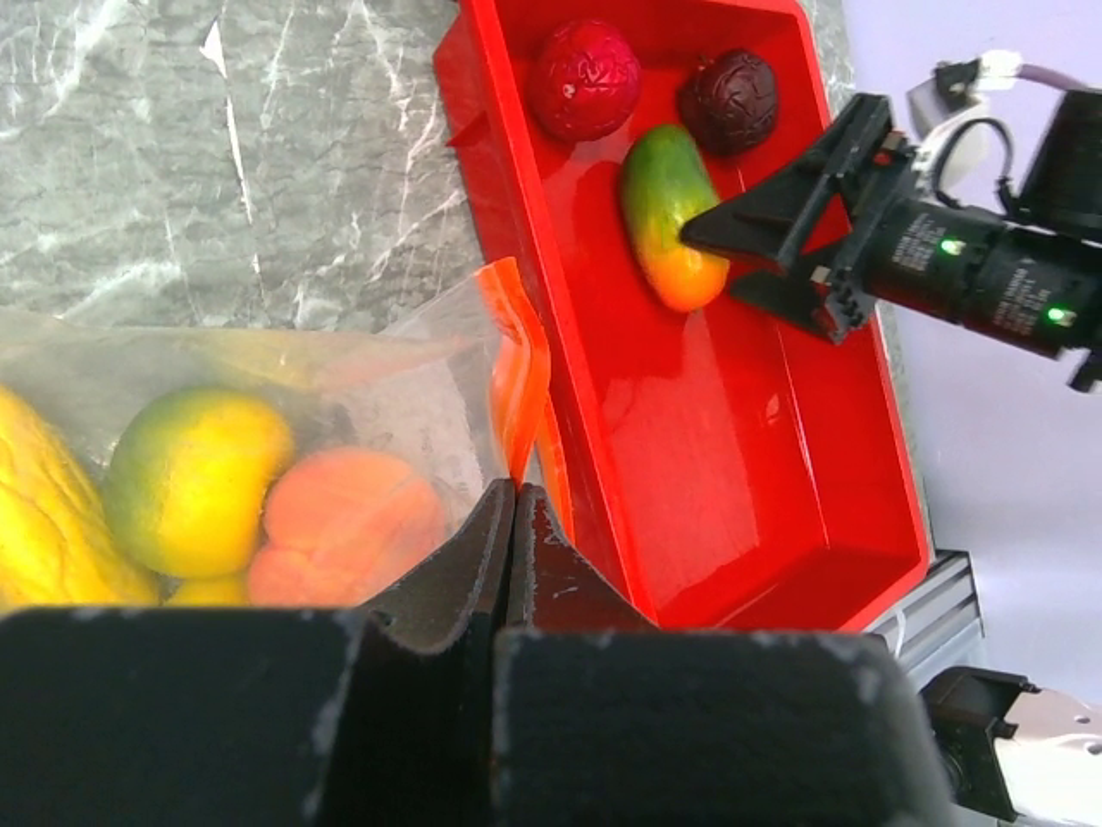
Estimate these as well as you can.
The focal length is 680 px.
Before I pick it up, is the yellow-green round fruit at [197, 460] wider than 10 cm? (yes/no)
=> No.
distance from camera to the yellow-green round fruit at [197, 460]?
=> Close to 25.4 cm.
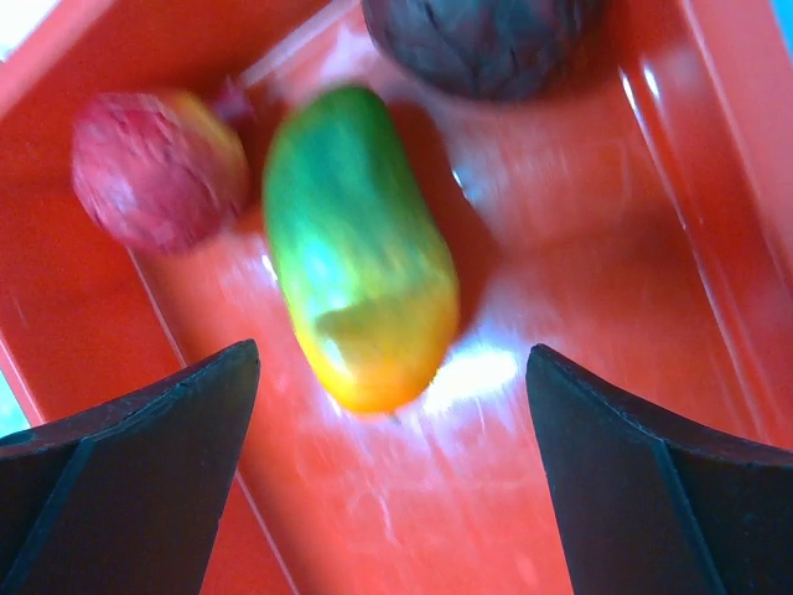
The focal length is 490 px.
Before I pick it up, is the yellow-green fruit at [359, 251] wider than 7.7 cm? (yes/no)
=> No.
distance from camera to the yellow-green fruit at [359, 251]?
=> Close to 15.8 cm.
